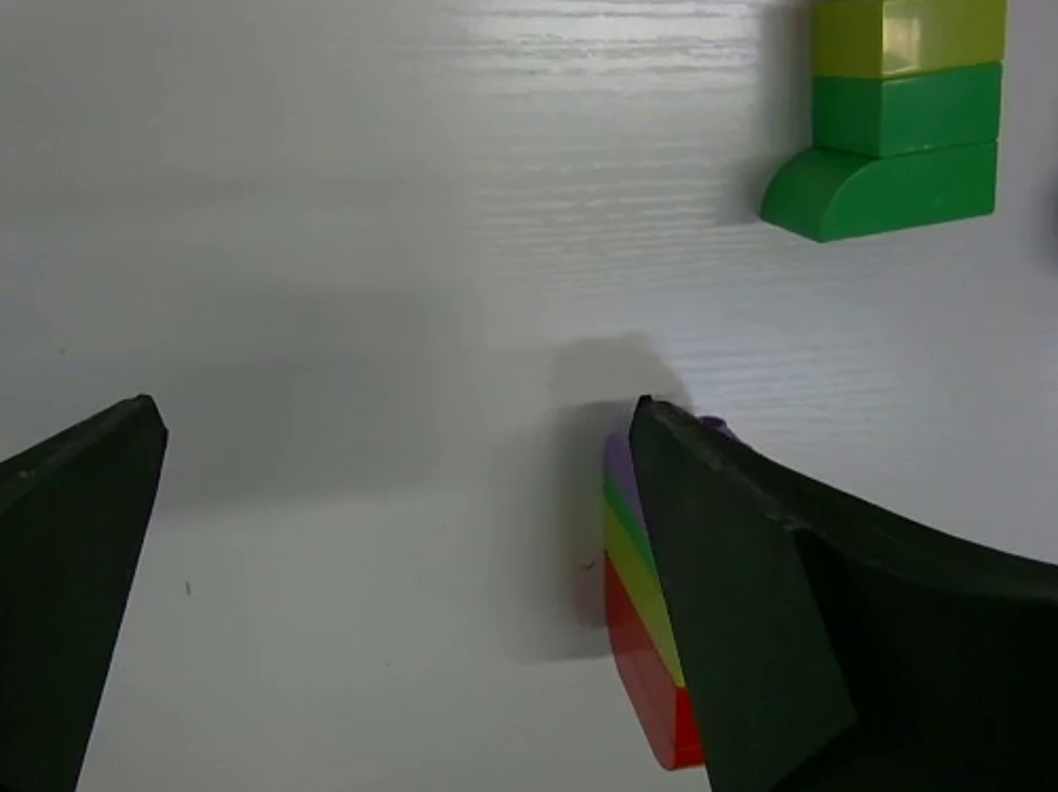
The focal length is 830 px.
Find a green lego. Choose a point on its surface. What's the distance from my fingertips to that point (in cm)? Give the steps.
Where the fingertips would meet: pixel (392, 414), depth ≈ 14.9 cm
Green lego: pixel (875, 119), depth ≈ 20.3 cm
Forward = object depth − fingertip depth = 20.3 − 14.9 = 5.4 cm
Right of the fingertips ≈ 11.7 cm
Down from the fingertips ≈ -6.6 cm
Total distance = √(forward² + right² + down²) = √(5.4² + 11.7² + (-6.6)²) = 14.5 cm
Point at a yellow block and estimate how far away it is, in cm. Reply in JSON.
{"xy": [630, 569], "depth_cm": 24.0}
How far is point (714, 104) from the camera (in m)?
0.226
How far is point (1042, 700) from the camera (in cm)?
5.4
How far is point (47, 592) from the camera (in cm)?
10.5
